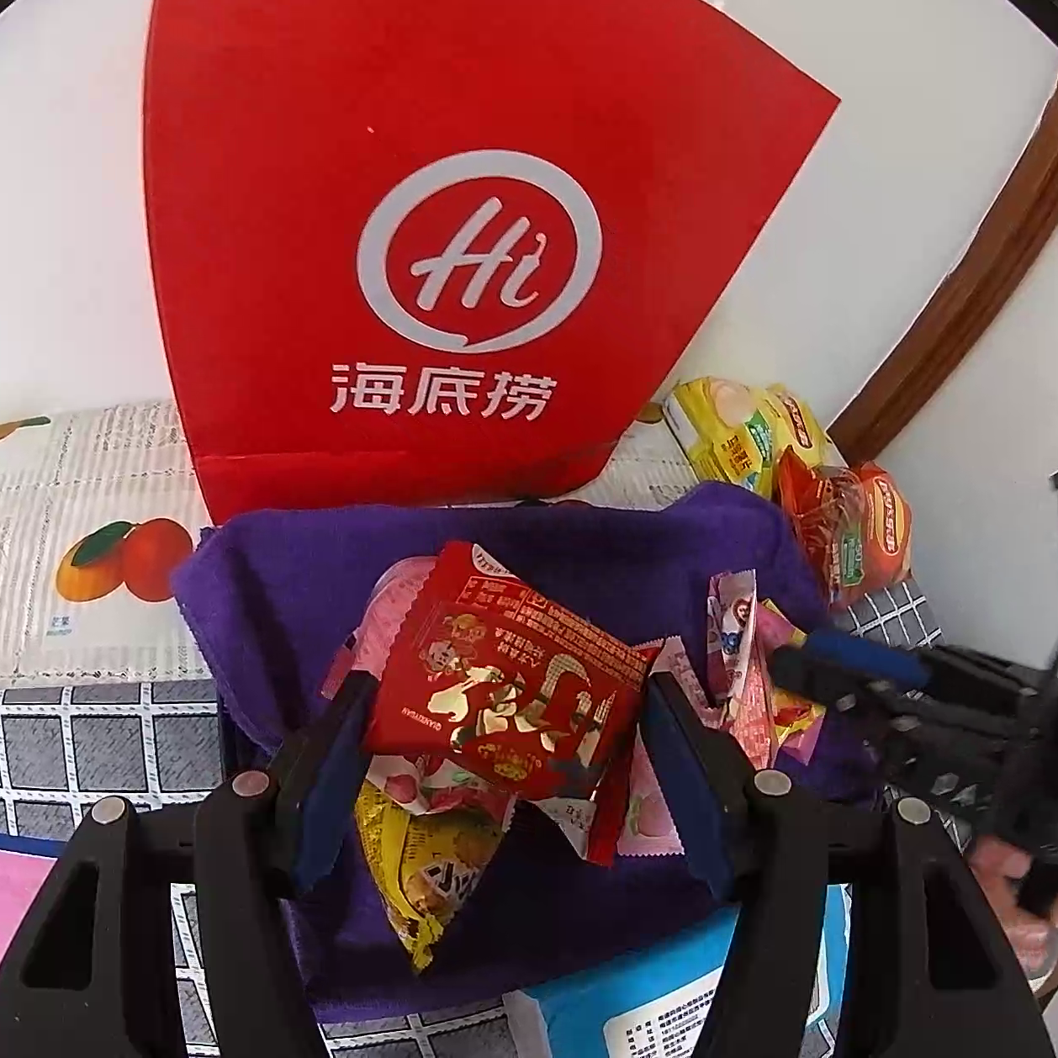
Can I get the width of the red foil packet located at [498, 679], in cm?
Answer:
4.0 cm
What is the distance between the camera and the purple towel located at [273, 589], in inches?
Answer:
8.3 in
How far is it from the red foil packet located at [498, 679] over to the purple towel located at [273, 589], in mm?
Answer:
153 mm
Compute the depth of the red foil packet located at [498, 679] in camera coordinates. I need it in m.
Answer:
0.097 m
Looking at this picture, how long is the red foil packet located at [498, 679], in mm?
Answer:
56 mm
